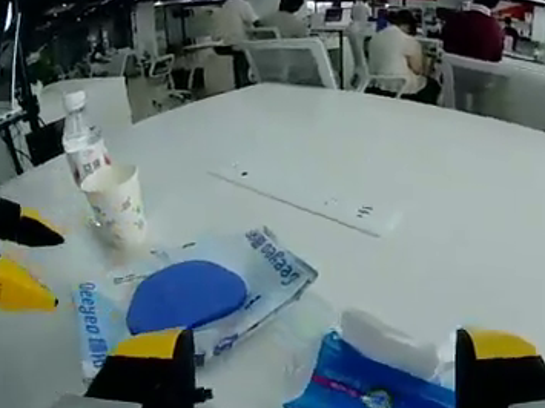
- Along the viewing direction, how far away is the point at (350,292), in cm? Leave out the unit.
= 28.5
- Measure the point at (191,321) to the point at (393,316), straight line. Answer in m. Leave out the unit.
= 0.171
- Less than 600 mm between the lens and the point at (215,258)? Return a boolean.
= true
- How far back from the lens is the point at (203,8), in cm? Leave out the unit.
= 447.8
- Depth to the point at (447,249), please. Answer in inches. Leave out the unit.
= 12.4
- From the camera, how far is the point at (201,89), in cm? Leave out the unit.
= 413.9
